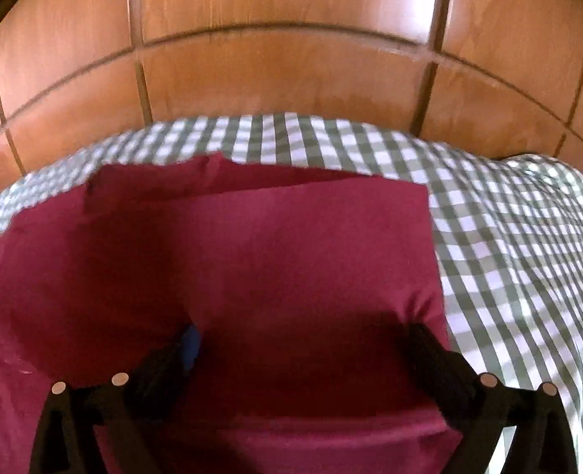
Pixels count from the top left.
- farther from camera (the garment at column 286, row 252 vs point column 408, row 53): point column 408, row 53
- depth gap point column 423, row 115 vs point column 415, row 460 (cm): 25.7
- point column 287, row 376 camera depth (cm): 9.6
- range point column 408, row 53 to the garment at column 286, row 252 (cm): 32.7
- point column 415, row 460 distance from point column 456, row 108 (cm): 43.8
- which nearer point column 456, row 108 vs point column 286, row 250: point column 286, row 250
